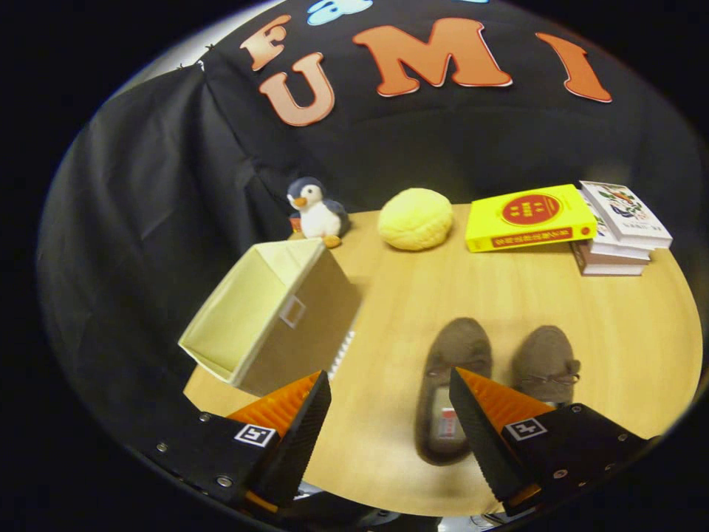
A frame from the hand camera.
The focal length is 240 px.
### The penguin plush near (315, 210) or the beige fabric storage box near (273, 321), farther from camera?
penguin plush

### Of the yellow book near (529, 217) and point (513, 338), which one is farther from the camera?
yellow book near (529, 217)

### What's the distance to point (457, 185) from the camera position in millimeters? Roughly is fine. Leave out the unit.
624

